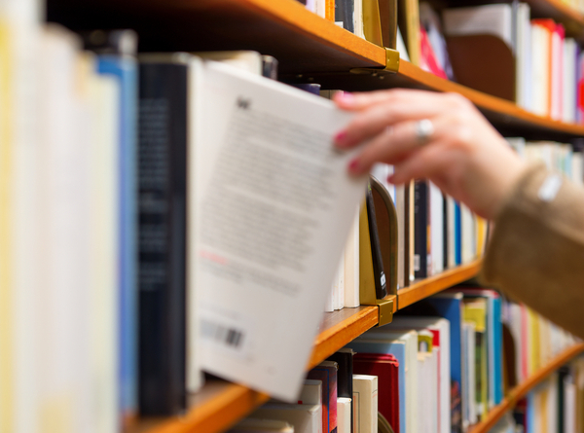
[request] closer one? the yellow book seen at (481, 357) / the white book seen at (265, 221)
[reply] white book
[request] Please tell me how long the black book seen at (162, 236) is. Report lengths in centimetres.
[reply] 21.6
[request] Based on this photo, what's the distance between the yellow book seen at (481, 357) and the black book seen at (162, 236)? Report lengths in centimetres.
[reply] 95.6
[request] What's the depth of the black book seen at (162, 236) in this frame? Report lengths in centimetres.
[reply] 57.9
